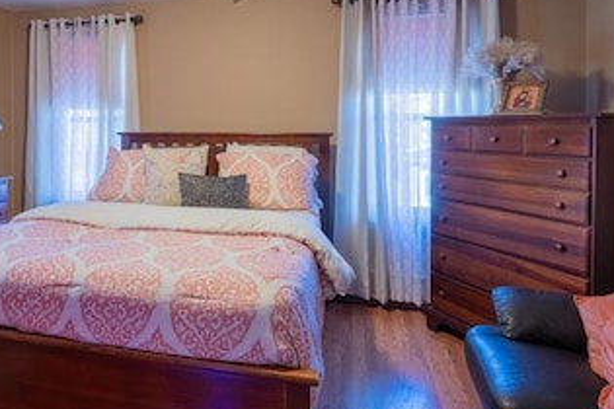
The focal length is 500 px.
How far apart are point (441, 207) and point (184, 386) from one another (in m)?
2.17

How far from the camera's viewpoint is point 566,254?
269cm

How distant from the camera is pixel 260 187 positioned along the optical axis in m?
3.10

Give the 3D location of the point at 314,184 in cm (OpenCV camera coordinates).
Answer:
(2, -15, 341)

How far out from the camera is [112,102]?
12.6ft

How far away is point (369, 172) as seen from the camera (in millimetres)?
3707

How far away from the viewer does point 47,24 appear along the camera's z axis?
3773 millimetres

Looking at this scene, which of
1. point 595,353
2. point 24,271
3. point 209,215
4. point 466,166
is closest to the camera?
point 24,271

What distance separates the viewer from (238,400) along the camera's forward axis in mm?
1588

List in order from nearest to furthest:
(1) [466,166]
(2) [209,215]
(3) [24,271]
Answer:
(3) [24,271]
(2) [209,215]
(1) [466,166]

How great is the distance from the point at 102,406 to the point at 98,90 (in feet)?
9.60

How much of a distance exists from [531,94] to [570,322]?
142 cm

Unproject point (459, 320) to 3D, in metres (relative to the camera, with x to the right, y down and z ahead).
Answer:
(0.82, 0.64, 3.27)

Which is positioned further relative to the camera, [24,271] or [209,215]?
[209,215]

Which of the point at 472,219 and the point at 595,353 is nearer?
the point at 595,353

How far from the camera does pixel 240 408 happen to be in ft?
5.22

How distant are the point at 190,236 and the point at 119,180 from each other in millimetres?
1160

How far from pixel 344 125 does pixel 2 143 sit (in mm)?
2976

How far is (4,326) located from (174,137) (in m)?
2.32

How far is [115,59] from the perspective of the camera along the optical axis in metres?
3.80

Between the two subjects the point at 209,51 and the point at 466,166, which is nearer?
the point at 466,166

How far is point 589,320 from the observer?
2.09 m

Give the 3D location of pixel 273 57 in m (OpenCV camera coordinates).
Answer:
(-0.27, -1.13, 3.74)
